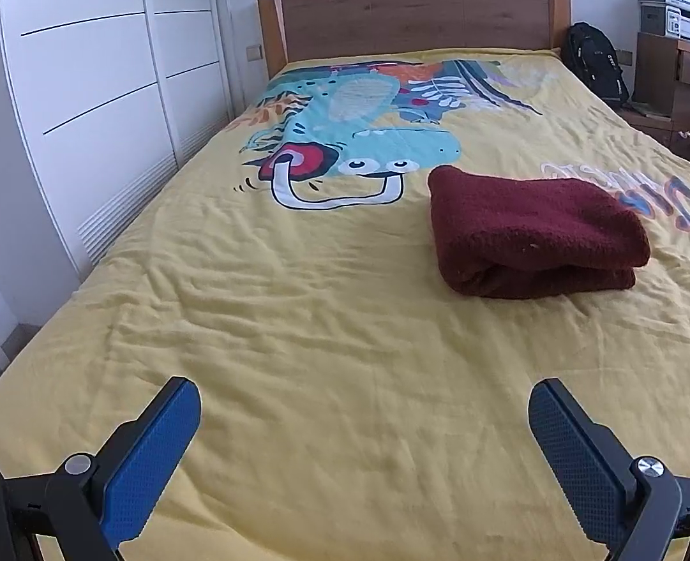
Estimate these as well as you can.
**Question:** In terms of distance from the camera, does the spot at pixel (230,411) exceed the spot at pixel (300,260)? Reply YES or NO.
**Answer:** NO

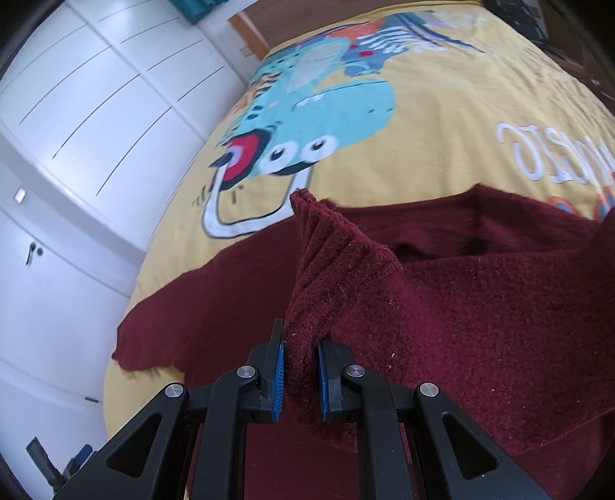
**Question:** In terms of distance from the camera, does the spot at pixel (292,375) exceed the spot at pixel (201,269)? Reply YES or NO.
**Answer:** NO

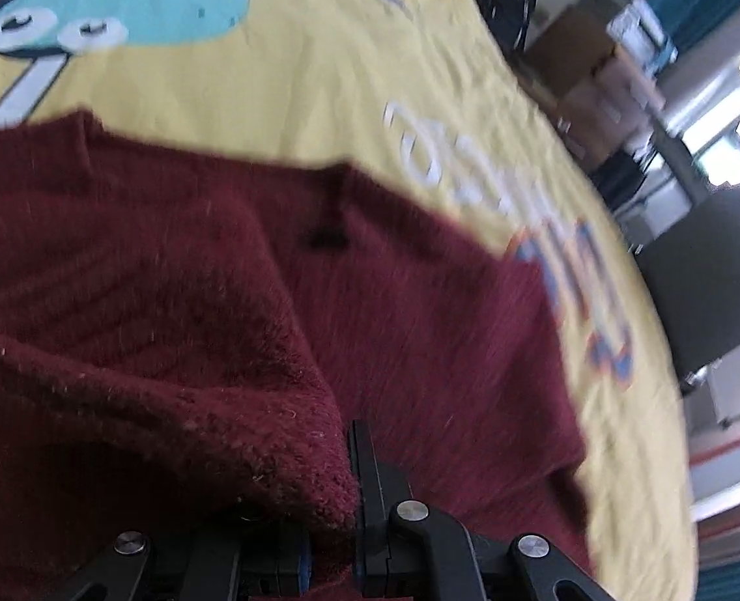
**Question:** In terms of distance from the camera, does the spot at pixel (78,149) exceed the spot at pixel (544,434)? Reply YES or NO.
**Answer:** NO

